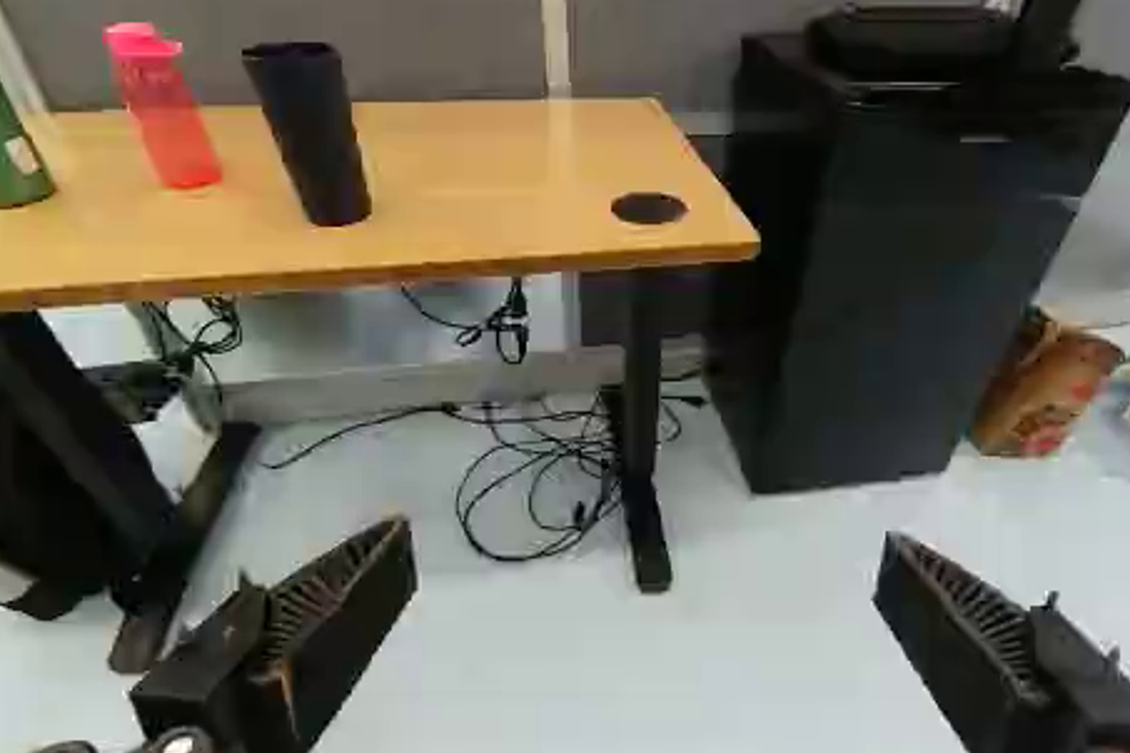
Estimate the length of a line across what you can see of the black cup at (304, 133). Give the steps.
True span ≈ 7.7 cm
Edge pixels: (275, 140), (351, 124)
Span in the image = √((351 - 275)² + (140 - 124)²) = 78 px
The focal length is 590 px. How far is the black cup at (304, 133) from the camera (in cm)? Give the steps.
Distance = focal length · true span / span in the image = 590 · 7.7 / 78 = 58.2 cm
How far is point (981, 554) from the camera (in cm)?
123.9
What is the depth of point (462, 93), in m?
1.099
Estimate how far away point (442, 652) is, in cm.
102.6
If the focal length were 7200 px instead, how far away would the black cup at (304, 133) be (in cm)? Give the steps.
Distance = focal length · true span / span in the image = 7200 · 7.7 / 78 = 710.8 cm
